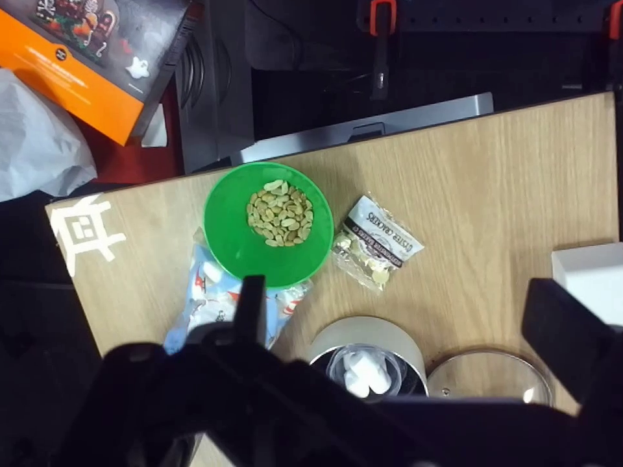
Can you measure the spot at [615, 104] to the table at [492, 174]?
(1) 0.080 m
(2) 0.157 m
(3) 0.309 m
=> (2) 0.157 m
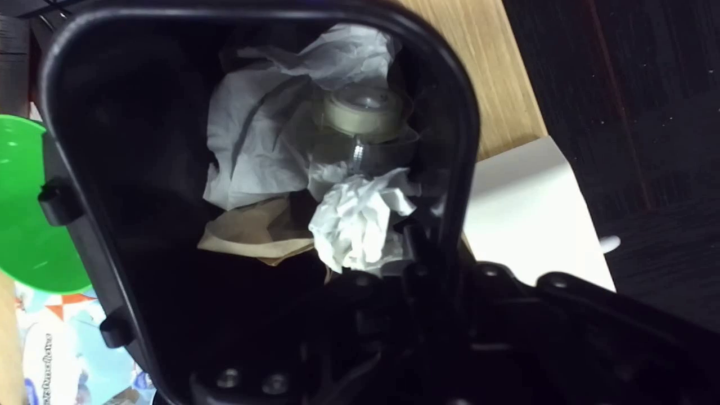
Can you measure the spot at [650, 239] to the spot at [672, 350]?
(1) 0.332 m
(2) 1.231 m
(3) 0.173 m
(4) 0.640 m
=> (2) 1.231 m
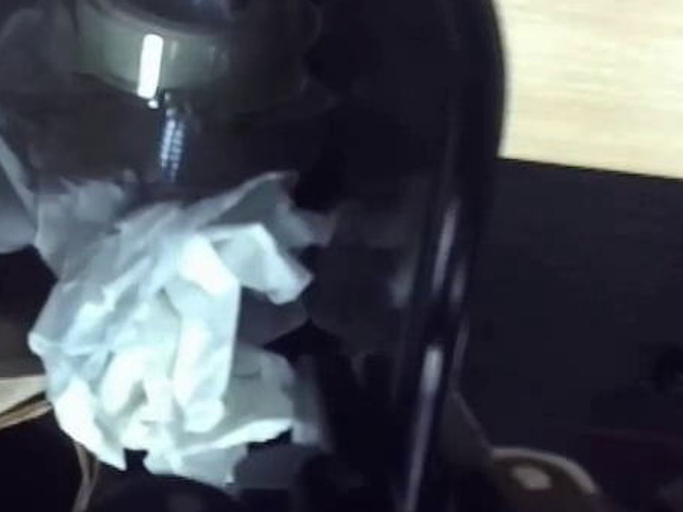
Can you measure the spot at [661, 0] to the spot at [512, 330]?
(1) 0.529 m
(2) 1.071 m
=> (2) 1.071 m
